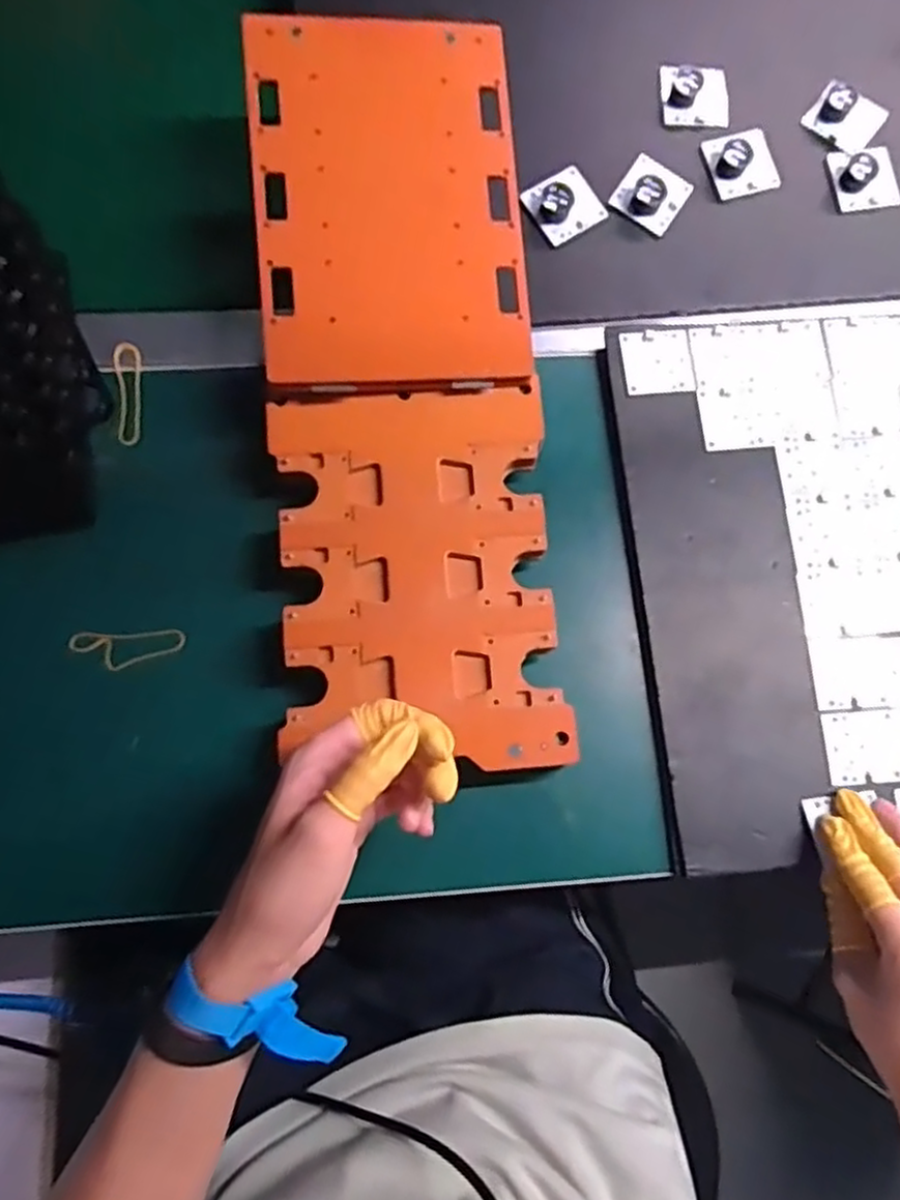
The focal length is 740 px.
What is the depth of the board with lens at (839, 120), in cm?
54.0
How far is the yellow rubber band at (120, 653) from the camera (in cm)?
46.8
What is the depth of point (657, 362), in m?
0.505
